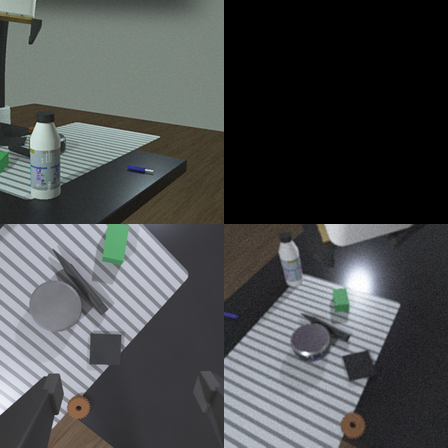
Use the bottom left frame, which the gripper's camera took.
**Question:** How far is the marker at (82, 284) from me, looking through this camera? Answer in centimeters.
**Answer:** Its depth is about 32.5 centimeters.

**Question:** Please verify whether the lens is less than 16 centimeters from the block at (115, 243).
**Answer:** no

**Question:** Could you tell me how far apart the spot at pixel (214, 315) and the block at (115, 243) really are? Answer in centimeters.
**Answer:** Straight line: 23.8 centimeters.

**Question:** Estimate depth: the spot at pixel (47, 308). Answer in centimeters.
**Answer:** It's about 30.6 centimeters away.

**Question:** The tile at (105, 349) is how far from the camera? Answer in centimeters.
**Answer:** Roughly 35.2 centimeters from the viewpoint.

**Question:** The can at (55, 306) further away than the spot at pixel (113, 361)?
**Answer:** no

